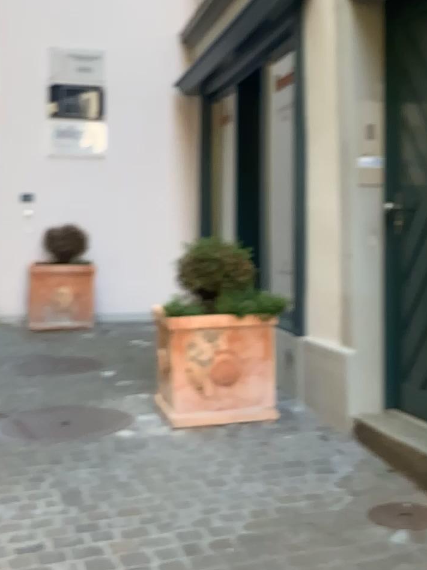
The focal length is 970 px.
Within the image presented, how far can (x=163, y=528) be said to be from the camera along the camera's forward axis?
3.57m

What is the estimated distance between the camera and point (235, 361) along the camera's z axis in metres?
4.95

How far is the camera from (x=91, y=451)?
4.53 m

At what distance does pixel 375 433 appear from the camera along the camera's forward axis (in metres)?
4.53

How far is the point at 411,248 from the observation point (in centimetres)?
459

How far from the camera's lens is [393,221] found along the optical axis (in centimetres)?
468

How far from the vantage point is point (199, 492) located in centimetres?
395

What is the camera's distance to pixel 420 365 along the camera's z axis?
15.1 feet

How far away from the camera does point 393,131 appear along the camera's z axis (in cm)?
465
